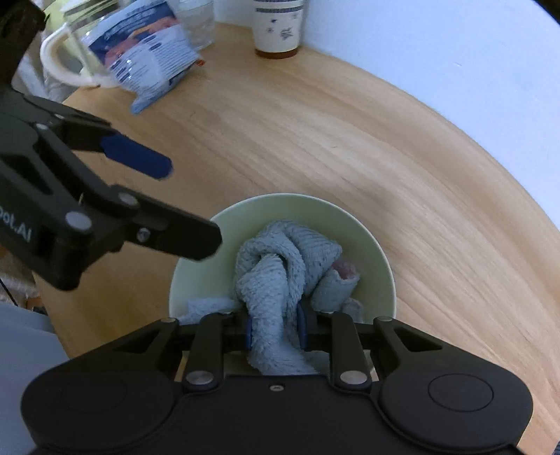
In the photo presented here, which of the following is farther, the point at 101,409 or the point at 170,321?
the point at 170,321

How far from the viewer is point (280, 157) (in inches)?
9.39

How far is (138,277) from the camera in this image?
19.9 cm

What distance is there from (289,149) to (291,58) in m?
0.178

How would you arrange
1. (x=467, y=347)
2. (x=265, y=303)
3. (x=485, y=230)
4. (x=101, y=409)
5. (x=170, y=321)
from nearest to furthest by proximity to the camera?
1. (x=101, y=409)
2. (x=170, y=321)
3. (x=265, y=303)
4. (x=467, y=347)
5. (x=485, y=230)

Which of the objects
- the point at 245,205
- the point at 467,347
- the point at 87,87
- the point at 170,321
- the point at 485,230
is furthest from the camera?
the point at 87,87

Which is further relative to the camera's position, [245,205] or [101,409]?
[245,205]

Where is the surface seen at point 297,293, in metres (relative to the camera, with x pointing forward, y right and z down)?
(0.122, 0.008, 0.025)

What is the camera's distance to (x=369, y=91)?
0.903 ft

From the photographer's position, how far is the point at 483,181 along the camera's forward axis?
0.232 meters

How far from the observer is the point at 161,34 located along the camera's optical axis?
228 mm

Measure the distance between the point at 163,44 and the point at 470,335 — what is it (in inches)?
18.27

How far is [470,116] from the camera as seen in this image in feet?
0.746

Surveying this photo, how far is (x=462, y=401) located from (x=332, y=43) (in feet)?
1.307

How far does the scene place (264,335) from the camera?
0.366ft

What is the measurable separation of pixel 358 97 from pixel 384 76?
6.4cm

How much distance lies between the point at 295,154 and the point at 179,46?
228 mm

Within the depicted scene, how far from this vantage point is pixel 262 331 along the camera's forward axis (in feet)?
0.367

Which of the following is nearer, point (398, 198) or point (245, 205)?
point (245, 205)

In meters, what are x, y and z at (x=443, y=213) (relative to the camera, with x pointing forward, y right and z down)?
(0.217, 0.157, -0.026)

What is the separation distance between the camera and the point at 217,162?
0.238 meters

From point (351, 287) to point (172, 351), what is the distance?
9.7 cm

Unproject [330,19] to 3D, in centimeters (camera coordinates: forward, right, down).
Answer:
(25.0, 6.5, -29.3)
